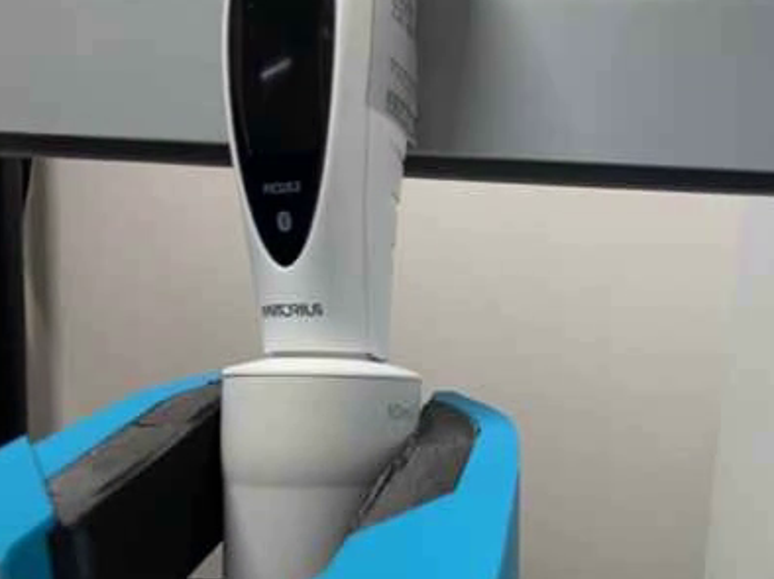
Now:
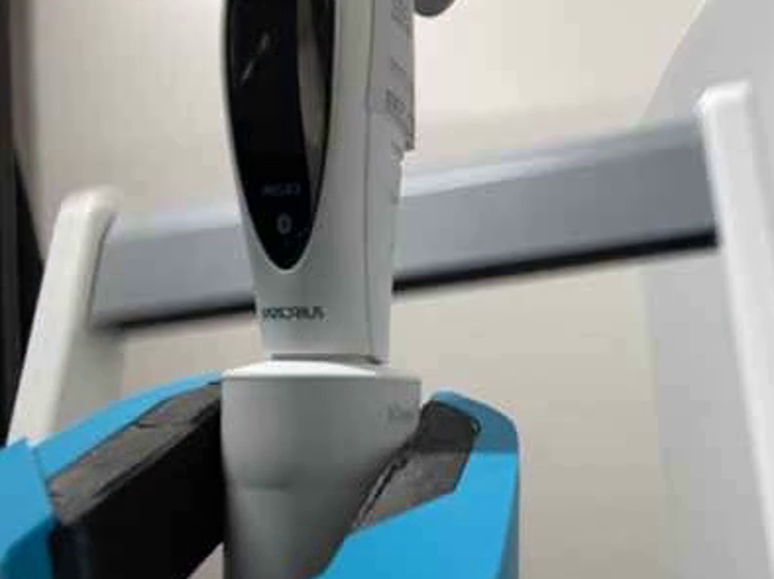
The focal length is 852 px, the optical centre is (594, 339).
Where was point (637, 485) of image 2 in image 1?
[684, 335]
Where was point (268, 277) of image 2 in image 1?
moved
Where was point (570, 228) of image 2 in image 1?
[693, 127]
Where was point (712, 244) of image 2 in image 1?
out of view
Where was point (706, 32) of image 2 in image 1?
out of view
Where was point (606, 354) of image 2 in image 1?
hidden
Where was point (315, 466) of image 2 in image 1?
moved
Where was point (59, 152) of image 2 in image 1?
out of view
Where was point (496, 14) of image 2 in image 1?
out of view
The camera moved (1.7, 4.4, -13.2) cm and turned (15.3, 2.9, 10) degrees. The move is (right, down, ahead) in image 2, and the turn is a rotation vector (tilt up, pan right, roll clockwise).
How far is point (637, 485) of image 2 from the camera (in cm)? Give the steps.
In image 1: (684, 335)
Lens distortion: small
Without the rotation = (684, 335) rotated by (-15.3, -2.9, -10) degrees = (661, 554)
Disparity in y = 554 − 485 = 69 px
Pixels from centre = 554 − 339 = 215 px
Depth = (focal length × move down − pixels from centre × move ahead) ÷ disparity = (852 × 4.4 − 215 × (-13.2)) ÷ 69 = (3748.8 − (-2838)) ÷ 69 = 6586.8 ÷ 69 = 95.5 cm
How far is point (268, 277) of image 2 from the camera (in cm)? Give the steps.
In image 1: it moved, so can't triangulate
Estimated depth ≈ 11.8 cm
